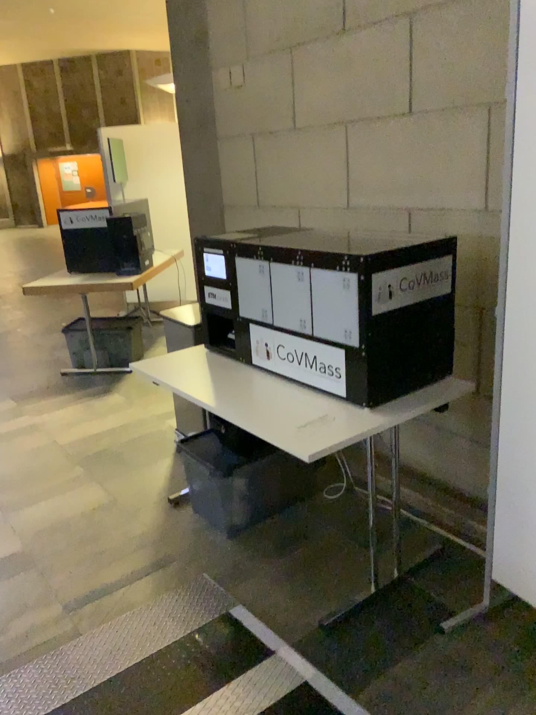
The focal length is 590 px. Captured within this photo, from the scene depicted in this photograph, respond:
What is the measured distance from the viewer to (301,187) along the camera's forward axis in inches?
126

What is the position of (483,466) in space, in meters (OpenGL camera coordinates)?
(0.94, -0.51, -2.58)

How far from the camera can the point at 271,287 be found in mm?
2246

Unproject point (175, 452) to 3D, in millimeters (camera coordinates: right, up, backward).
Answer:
(-422, -477, -2758)

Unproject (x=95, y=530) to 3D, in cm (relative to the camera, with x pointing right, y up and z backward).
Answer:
(-76, -80, -262)

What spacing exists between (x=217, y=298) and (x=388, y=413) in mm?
970

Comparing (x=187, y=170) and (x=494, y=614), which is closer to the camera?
(x=494, y=614)

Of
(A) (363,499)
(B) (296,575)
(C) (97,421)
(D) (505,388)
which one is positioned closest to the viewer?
(D) (505,388)

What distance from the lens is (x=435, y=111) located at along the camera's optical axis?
2424mm

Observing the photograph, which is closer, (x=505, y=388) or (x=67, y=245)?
(x=505, y=388)

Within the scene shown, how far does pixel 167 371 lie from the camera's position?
2441 millimetres

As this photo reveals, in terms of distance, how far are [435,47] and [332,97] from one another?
616 millimetres

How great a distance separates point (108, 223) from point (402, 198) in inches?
115

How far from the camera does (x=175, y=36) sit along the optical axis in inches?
143

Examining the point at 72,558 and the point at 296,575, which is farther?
the point at 72,558

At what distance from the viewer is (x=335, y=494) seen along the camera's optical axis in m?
2.82

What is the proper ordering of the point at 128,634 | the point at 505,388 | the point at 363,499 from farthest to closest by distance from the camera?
the point at 363,499 → the point at 128,634 → the point at 505,388

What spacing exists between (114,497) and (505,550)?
1.79 meters

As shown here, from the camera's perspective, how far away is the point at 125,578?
231 centimetres

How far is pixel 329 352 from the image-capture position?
2.05 metres

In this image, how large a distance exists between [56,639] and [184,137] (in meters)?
2.90

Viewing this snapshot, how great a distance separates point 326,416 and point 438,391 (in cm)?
43

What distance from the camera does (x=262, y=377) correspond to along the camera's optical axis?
7.62 feet
